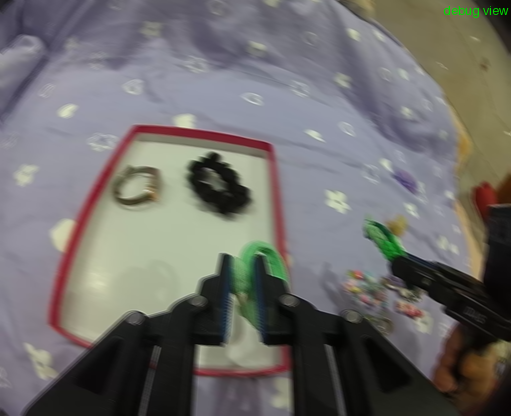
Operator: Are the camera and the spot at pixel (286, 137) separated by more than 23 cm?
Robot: Yes
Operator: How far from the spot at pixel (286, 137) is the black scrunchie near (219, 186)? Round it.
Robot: Around 17 cm, point to point.
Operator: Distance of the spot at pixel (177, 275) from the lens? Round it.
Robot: Estimated at 18 cm.
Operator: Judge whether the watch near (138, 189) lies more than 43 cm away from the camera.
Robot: No
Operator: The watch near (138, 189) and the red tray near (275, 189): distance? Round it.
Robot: Just about 17 cm.
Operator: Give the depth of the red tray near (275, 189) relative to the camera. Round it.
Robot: Looks like 25 cm.
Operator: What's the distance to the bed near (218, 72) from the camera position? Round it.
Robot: Maybe 37 cm.
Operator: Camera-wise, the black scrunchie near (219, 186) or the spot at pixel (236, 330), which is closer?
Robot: The spot at pixel (236, 330) is nearer the lens.
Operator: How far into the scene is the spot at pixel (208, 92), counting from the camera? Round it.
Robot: Depth: 35 cm.
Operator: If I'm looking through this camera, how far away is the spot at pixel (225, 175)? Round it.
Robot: Depth: 25 cm.
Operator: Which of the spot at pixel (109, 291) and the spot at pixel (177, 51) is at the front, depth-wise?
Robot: The spot at pixel (109, 291) is the nearer one.
